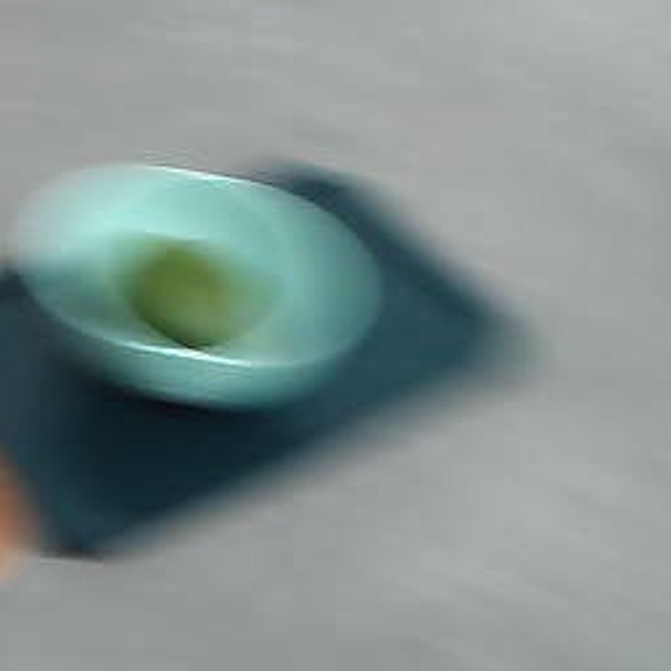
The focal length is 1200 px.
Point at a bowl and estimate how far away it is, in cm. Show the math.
Location: (88, 228)
Edge pixels: (13, 259), (373, 317)
Apparent size = sqrt((373 - 13)^2 + (317 - 259)^2) = 365 px
Real size ≈ 17.6 cm
Distance from the camera = focal length * real size / apparent size = 1200 * 17.6 / 365 = 57.9 cm
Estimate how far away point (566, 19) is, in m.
0.788
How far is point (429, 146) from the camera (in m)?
0.680
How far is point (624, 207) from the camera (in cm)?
66.5
